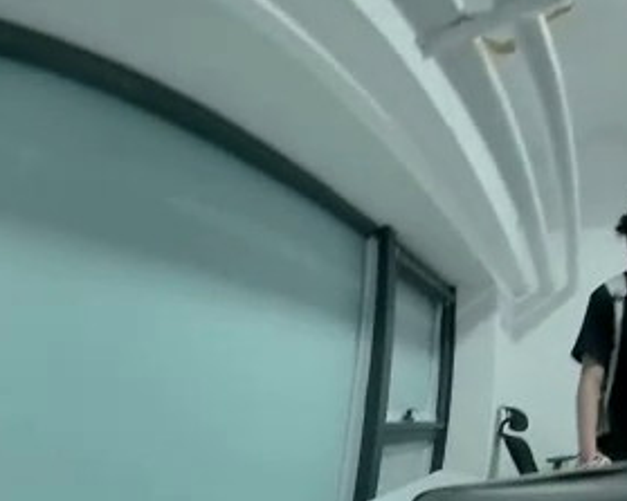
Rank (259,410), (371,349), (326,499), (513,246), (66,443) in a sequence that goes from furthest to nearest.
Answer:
(513,246)
(371,349)
(326,499)
(259,410)
(66,443)

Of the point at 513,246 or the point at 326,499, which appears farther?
the point at 513,246

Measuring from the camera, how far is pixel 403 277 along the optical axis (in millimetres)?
1670

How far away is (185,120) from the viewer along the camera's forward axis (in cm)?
86.5

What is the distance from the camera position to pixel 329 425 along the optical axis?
3.559 ft

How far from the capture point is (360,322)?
133.3 cm

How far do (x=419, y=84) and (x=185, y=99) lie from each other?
2.189ft

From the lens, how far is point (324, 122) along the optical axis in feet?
3.13

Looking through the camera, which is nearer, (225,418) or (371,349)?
(225,418)

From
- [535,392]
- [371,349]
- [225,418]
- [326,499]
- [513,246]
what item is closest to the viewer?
[225,418]

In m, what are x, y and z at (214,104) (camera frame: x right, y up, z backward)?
(-0.235, 0.388, -0.883)

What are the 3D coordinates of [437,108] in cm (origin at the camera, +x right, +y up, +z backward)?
(39.9, 46.5, -115.2)

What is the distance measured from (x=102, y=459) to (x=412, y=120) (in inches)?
51.63

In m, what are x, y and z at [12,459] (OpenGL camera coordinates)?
(-0.537, -0.340, -0.371)

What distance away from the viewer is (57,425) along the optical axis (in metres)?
0.46

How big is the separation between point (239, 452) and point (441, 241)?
1.22m

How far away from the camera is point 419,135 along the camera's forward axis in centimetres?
124.2

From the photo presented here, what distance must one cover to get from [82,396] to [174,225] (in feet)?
1.49

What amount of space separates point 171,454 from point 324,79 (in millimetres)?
947

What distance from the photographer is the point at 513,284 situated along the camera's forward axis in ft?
7.74

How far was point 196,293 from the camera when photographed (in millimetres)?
796

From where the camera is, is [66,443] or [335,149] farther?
[335,149]

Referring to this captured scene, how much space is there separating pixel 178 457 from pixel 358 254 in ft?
3.38
